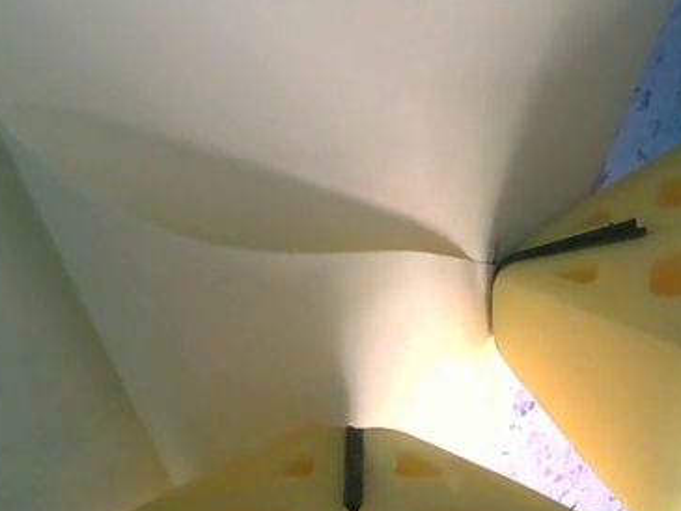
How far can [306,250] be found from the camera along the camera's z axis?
85 mm

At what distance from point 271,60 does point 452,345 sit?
0.178ft

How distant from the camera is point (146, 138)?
0.068 m

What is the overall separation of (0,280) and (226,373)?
29mm

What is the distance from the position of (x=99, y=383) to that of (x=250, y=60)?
0.036m

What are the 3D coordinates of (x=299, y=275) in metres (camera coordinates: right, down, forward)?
(-0.005, 0.002, 0.086)

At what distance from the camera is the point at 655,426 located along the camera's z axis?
0.083m

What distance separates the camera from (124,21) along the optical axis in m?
0.062

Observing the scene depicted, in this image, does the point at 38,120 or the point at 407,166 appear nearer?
the point at 38,120

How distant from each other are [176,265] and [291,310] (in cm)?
1.7

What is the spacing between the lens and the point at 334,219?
0.086 meters

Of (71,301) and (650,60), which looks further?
(650,60)

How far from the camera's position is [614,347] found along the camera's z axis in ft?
0.280

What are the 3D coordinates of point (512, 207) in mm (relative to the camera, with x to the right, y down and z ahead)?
(25, -7, 105)

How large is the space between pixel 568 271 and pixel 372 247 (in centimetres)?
2.7

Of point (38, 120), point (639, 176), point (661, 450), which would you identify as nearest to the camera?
point (38, 120)

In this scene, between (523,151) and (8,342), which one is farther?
(523,151)

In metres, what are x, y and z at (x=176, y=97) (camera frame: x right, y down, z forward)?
(-0.016, -0.015, 0.068)

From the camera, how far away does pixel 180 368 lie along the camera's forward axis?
3.17 inches

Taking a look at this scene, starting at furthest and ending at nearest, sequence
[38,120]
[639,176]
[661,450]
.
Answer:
[639,176] > [661,450] > [38,120]

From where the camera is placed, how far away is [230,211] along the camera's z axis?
0.251ft

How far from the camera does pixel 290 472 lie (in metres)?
0.080

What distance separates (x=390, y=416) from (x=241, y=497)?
36 millimetres
